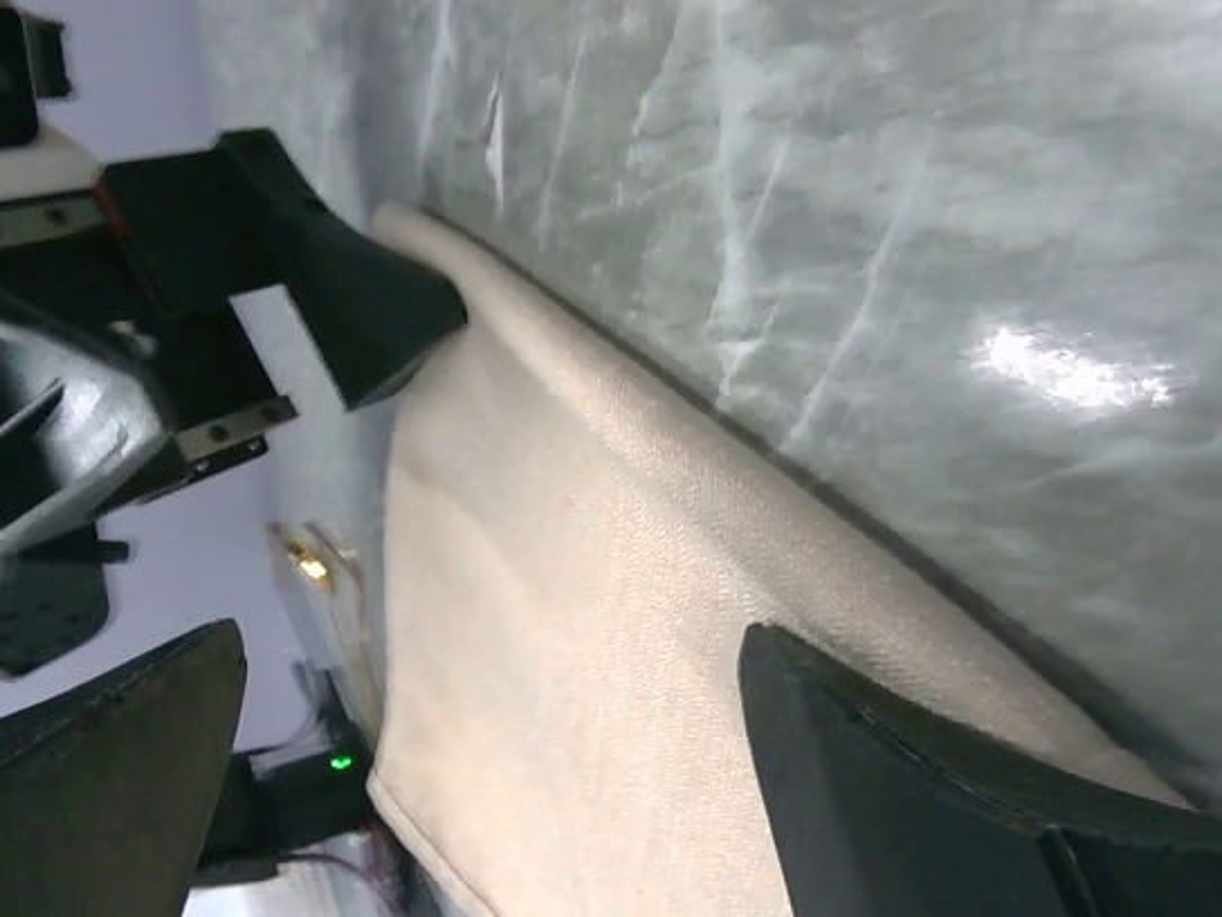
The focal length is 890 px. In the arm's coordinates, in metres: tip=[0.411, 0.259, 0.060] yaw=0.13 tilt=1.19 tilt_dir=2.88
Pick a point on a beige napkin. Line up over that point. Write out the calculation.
Beige napkin: pixel (589, 540)
Spot straight below the gripper: (699, 590)
Error right in the image ≈ -0.043 m
Error up in the image ≈ -0.012 m, ignoring height (the point only appears above the landing spot because of the viewpoint)
Image right, in the arm's axes = (cos(yaw), sin(yaw)) = (cos(0.13), sin(0.13)) = (0.992, 0.130)
Image up, in the arm's axes = (-sin(yaw), cos(yaw)) = (-0.130, 0.992)
Move = error right · image right + error up · image up = -0.043 · (0.992, 0.130) + (-0.012) · (-0.130, 0.992) = (-0.041, -0.017) m
Target = tip + move = (0.411, 0.259) + (-0.041, -0.017) = (0.370, 0.242) m
Length of the move = √((-0.041)² + (-0.017)²) = 0.044 m
Lined up to begin with (within 0.02 m)? 0.044 ≥ 0.02, so no
